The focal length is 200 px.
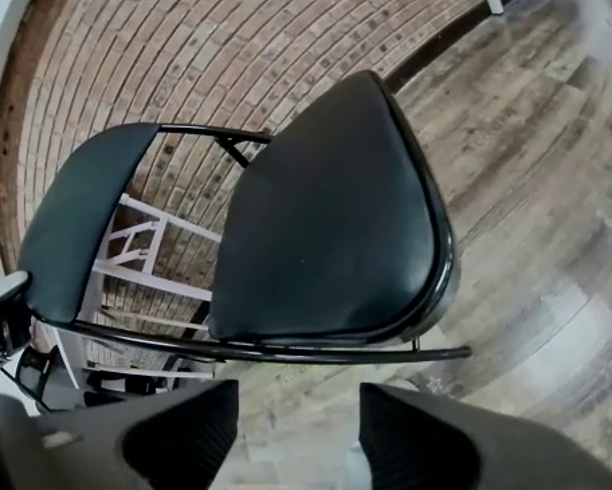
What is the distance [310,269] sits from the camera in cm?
18.5

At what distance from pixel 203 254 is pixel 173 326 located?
0.738 metres

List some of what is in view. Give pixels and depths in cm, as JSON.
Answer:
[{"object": "seat", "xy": [330, 226], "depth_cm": 18.5}]

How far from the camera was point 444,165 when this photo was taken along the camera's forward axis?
54.2 cm

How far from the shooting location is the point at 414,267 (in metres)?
0.118

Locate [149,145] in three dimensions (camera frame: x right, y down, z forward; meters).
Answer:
(-0.320, -0.220, 0.353)

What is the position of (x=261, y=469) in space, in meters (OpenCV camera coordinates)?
(-0.179, 0.881, 0.508)

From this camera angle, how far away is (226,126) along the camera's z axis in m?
0.723

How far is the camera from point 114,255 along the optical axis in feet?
2.615

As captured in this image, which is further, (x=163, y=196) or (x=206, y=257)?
(x=206, y=257)

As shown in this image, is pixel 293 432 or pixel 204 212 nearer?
pixel 293 432

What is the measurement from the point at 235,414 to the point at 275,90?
3.023 ft

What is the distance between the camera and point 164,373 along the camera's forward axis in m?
0.794

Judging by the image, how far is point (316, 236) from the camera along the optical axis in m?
0.195

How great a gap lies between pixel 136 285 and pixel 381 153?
134.4 cm

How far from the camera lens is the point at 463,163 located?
0.503 metres

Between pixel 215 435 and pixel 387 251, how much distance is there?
0.141m

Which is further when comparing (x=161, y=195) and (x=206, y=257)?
(x=206, y=257)
